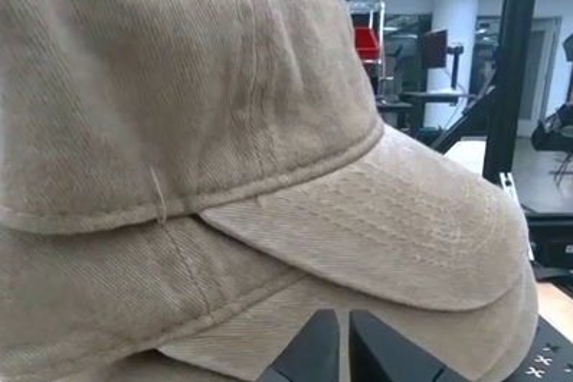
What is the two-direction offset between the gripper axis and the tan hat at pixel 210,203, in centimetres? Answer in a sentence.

In the end effector's frame, pointing the fingers straight at the tan hat at pixel 210,203 calls for a shift of 3.3 cm left and 2.7 cm up.

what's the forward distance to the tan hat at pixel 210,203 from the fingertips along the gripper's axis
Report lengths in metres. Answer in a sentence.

Projected onto the approach axis, the distance from the fingertips to the tan hat at pixel 210,203 comes to 0.016 m.

